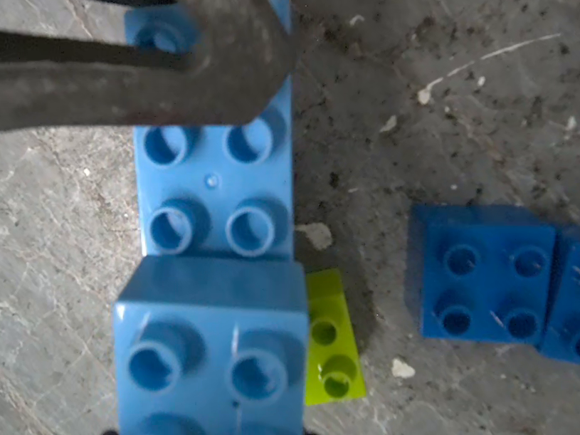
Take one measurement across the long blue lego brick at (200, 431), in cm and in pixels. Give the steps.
Physical span ≈ 3.1 cm
Opposite edges: (121, 431), (302, 431)
Apparent span = 302 − 121 = 181 px
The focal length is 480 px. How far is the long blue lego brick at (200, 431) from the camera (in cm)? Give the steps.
Depth = focal length × physical span / apparent span = 480 × 3.1 / 181 = 8.2 cm
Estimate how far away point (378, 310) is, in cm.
15.6
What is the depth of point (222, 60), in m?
0.07
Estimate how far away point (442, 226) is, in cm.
12.8
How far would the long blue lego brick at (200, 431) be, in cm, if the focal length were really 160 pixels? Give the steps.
Depth = focal length × physical span / apparent span = 160 × 3.1 / 181 = 2.7 cm
